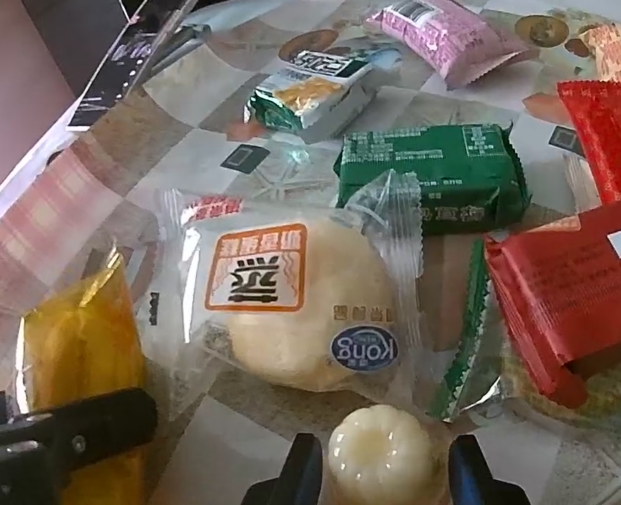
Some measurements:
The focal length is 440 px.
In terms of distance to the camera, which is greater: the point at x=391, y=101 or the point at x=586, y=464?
The point at x=391, y=101.
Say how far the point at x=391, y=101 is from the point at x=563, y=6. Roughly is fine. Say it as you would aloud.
Two hundred seven millimetres.
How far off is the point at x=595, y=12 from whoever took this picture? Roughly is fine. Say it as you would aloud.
Two hundred eighty-seven millimetres.
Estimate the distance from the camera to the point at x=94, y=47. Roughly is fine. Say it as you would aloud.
Five hundred thirty-nine millimetres.
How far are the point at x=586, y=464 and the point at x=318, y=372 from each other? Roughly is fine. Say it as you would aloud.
Ninety millimetres.
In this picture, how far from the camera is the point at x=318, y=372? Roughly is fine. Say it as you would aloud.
One hundred eighteen millimetres.
